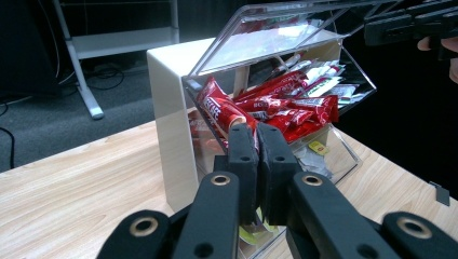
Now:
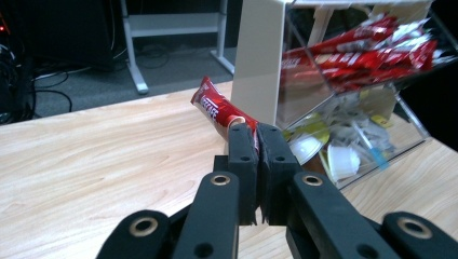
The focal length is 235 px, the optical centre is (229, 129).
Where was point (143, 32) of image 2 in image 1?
[90, 53]
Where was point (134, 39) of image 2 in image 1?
[82, 61]
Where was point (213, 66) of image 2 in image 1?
hidden
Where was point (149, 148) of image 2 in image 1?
[83, 208]
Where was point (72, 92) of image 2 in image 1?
[15, 125]
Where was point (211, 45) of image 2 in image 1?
hidden
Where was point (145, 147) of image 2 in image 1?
[78, 208]
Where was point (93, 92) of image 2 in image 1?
[40, 123]
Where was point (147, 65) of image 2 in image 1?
[100, 86]
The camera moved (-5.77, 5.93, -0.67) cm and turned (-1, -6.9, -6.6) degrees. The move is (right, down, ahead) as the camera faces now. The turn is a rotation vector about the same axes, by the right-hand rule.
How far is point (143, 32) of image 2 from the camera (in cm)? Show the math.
Match in image 1: (90, 53)
Lens distortion: small
Corrected for the turn = (90, 53) rotated by (1, 6.9, 6.6) degrees = (134, 40)
Disparity in x = 134 - 143 = -9 px, too small to triangulate
Estimated depth ≈ 167.9 cm
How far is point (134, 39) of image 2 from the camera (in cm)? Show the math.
Match in image 1: (82, 61)
Lens distortion: small
Corrected for the turn = (82, 61) rotated by (1, 6.9, 6.6) degrees = (126, 47)
Disparity in x = 126 - 134 = -8 px, too small to triangulate
Estimated depth ≈ 214.2 cm
